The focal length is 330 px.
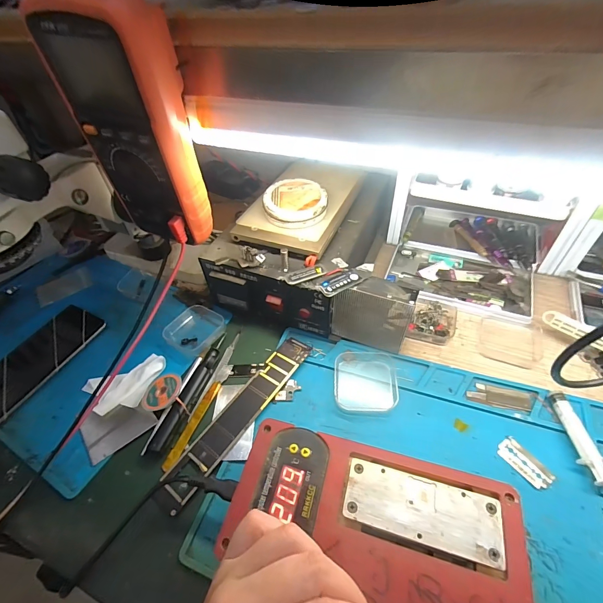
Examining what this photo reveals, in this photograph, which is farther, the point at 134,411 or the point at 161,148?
the point at 134,411

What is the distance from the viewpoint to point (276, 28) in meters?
0.197

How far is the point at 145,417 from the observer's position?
33.6cm

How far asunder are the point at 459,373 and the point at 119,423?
0.362 m

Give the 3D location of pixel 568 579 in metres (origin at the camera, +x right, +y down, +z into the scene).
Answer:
(0.193, 0.201, 0.242)

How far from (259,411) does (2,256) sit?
0.273 meters

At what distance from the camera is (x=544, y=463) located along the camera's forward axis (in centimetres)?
29.6

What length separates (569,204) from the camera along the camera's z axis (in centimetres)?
39.5

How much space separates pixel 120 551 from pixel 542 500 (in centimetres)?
34.6

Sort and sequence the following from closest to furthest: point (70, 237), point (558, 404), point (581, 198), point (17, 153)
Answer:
1. point (17, 153)
2. point (558, 404)
3. point (581, 198)
4. point (70, 237)

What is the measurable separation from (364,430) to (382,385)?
0.173 ft

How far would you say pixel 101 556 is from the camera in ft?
0.824

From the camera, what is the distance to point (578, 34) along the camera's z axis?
159 millimetres

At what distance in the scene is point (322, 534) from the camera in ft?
0.715

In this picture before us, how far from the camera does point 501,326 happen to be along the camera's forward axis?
40.1 centimetres

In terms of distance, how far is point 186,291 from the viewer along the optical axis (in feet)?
1.526

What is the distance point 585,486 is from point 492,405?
0.284ft

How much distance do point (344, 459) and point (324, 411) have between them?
8.6cm

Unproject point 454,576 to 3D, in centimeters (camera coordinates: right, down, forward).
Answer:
(9.4, 17.0, 20.5)

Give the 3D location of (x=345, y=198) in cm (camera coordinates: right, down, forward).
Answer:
(5.4, -12.8, 41.8)

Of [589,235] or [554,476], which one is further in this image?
[589,235]

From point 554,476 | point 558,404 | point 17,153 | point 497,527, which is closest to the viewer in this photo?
point 497,527

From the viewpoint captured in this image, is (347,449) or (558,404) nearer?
(347,449)
